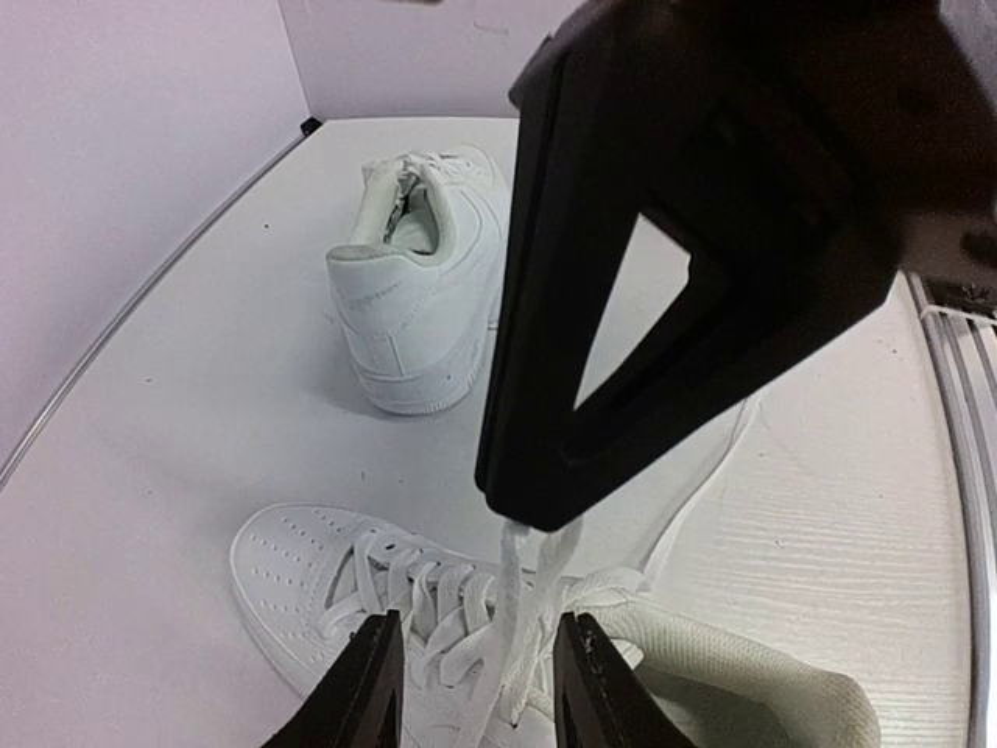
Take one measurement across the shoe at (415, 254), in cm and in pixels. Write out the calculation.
True span ≈ 16.3 cm
Endpoints: (400, 413), (426, 153)
Span in the image = √((426 − 400)² + (413 − 153)²) = 261 px
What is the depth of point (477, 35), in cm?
56.4
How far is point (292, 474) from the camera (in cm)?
31.1
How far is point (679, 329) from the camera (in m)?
0.093
